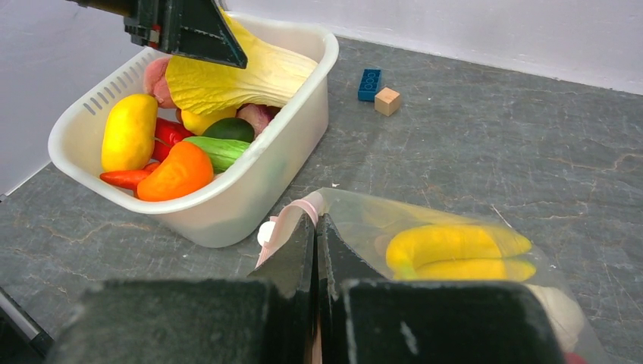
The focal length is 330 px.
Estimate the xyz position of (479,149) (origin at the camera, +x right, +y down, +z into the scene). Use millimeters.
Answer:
(233, -49, 477)

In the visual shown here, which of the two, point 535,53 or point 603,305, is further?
point 535,53

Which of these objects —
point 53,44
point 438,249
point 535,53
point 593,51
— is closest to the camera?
point 438,249

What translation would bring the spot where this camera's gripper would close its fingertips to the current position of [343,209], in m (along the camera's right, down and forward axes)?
(0.033, 0.019, 0.292)

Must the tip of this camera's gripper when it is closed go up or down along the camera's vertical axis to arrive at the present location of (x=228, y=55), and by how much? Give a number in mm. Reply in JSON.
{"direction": "up", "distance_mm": 144}

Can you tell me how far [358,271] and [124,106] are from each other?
46.2cm

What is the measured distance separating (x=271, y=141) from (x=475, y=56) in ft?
1.532

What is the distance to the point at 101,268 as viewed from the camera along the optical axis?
445 millimetres

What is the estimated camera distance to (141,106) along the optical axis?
17.33 inches

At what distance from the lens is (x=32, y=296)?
435 millimetres

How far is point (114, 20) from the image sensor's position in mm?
672

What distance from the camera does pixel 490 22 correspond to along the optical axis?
55.8cm

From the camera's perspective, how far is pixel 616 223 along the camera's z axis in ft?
1.271

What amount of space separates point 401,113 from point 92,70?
2.059ft

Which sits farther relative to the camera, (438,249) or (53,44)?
(53,44)

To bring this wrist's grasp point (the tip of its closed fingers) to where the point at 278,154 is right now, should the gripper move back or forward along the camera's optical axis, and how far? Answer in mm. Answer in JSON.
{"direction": "forward", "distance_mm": 250}

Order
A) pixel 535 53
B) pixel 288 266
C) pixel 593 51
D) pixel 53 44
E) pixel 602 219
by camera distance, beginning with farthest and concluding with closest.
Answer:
pixel 53 44, pixel 535 53, pixel 593 51, pixel 602 219, pixel 288 266

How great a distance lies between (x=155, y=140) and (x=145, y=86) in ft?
0.257

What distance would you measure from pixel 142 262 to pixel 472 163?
0.477 m

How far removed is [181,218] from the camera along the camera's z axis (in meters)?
0.343

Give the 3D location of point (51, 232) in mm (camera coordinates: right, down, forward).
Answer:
(-409, 75, 495)

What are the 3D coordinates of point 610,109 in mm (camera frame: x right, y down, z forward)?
(437, -111, 489)

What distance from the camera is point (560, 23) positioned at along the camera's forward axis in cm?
50.7

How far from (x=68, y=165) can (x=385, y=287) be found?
435mm

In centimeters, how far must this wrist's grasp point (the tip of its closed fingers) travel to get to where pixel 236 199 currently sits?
23.3

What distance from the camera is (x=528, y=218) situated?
1.330 ft
